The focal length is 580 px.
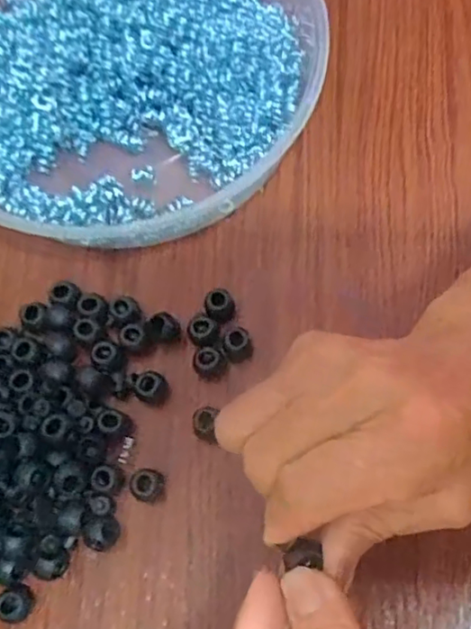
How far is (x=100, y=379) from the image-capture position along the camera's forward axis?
0.293 metres

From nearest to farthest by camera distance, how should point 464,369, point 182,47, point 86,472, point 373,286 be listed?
point 464,369, point 86,472, point 373,286, point 182,47

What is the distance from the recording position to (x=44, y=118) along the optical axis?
351 mm

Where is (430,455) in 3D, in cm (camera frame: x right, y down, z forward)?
(5.5, 4.0, 15.3)

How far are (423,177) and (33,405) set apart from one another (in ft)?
0.783

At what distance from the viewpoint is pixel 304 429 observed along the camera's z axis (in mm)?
173

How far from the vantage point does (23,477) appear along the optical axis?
10.42 inches

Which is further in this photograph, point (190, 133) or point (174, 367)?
point (190, 133)

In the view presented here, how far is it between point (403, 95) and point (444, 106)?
2.5 cm

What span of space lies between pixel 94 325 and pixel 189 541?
0.384ft

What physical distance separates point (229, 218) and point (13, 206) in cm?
11.5

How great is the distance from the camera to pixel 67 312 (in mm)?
311

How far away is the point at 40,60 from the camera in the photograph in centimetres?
34.5

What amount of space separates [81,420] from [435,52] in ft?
0.957

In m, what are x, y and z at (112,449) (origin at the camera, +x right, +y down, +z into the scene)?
(-0.057, 0.067, 0.282)

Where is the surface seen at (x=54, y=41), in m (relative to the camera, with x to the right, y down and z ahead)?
(-0.089, -0.136, 0.347)

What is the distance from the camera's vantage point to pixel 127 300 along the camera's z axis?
0.311m

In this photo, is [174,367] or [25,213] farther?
[25,213]

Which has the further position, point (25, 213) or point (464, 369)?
point (25, 213)

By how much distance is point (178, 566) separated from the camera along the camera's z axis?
0.269 metres

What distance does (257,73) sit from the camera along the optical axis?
33.5 centimetres

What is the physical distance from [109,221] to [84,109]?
0.219 ft

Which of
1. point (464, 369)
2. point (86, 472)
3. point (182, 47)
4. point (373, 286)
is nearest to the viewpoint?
point (464, 369)
